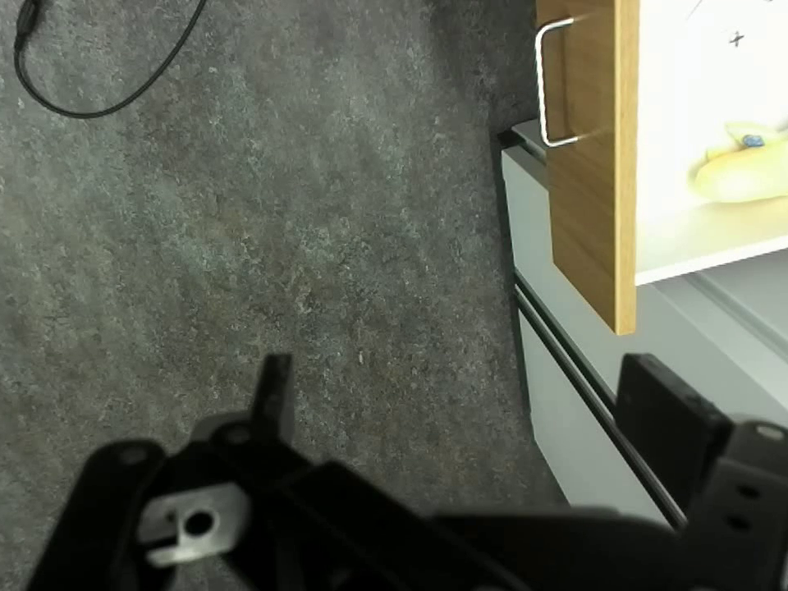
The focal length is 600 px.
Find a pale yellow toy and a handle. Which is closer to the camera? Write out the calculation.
Pale yellow toy: at (762, 169), depth ≈ 58.0 cm
Handle: at (550, 27), depth ≈ 49.1 cm
Compare the depths: 49.1 < 58.0
Closer: handle
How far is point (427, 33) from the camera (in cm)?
125.2
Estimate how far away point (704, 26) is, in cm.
53.2
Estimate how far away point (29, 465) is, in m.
1.82
